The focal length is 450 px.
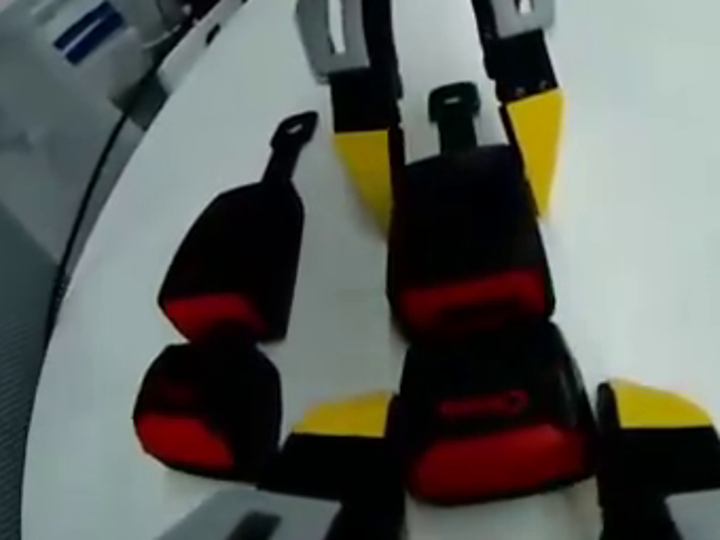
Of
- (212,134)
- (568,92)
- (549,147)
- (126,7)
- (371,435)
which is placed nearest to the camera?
(371,435)

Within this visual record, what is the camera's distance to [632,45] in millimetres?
211

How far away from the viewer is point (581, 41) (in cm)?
23.0

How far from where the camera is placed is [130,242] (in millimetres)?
258

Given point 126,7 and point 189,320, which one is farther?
point 126,7

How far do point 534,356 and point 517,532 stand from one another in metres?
0.052

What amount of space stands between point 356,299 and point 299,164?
0.102m

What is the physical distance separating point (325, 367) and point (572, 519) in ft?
0.313

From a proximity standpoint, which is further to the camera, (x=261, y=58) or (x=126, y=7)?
(x=126, y=7)

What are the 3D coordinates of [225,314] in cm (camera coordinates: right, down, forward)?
(-5.0, 1.7, 15.9)

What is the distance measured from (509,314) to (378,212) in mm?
70

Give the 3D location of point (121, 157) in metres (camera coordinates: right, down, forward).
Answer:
(-0.212, -0.082, 0.339)

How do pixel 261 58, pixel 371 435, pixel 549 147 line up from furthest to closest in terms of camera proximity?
pixel 261 58
pixel 549 147
pixel 371 435

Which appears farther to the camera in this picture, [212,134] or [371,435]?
[212,134]

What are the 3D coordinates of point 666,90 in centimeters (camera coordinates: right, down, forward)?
(15.7, -9.2, 17.9)

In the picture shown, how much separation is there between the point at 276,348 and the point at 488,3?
0.486 feet

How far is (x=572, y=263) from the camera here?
146 millimetres

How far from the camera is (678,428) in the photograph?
0.071 metres

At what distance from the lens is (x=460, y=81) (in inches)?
9.08

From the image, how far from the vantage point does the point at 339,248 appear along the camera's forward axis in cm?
19.1

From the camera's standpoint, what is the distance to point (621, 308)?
128 mm

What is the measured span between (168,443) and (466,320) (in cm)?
10.7

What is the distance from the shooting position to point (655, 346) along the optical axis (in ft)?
0.381
